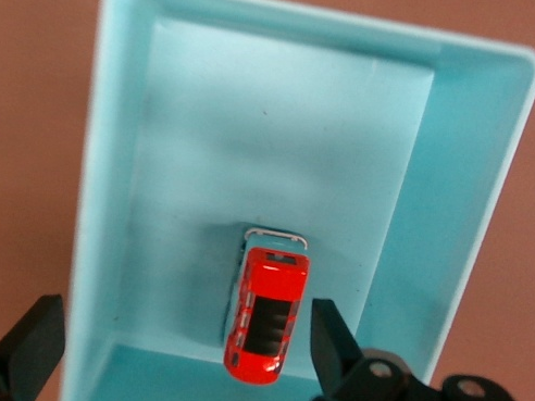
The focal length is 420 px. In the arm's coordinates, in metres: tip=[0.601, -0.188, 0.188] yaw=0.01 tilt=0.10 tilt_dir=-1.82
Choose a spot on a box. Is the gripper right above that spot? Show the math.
Box: at (121, 165)
Where the gripper would land: (209, 180)
Gap right in the picture: about -0.064 m
Gap up in the picture: about 0.021 m
Picture right, in the arm's axes = (cos(yaw), sin(yaw)) = (cos(0.01), sin(0.01)) = (1.000, 0.010)
Picture up, in the arm's axes = (-sin(yaw), cos(yaw)) = (-0.010, 1.000)
Move = gap right * picture right + gap up * picture up = -0.064 * (1.000, 0.010) + 0.021 * (-0.010, 1.000) = (-0.064, 0.020) m
Goal = tip + move = (0.601, -0.188) + (-0.064, 0.020) = (0.537, -0.168) m
Length of the move = sqrt((-0.064)^2 + 0.020^2) = 0.067 m
Lined up (within 0.02 m)? 0.067 >= 0.02, so no
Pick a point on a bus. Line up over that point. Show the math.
Bus: at (268, 316)
Where the gripper would land: (209, 180)
Gap right in the picture: about 0.044 m
Gap up in the picture: about -0.092 m
Picture right, in the arm's axes = (cos(yaw), sin(yaw)) = (cos(0.01), sin(0.01)) = (1.000, 0.010)
Picture up, in the arm's axes = (-sin(yaw), cos(yaw)) = (-0.010, 1.000)
Move = gap right * picture right + gap up * picture up = 0.044 * (1.000, 0.010) + (-0.092) * (-0.010, 1.000) = (0.045, -0.092) m
Goal = tip + move = (0.601, -0.188) + (0.045, -0.092) = (0.646, -0.280) m
Length of the move = sqrt(0.045^2 + (-0.092)^2) = 0.102 m
Lined up before the move (within 0.02 m)? 0.102 >= 0.02, so no
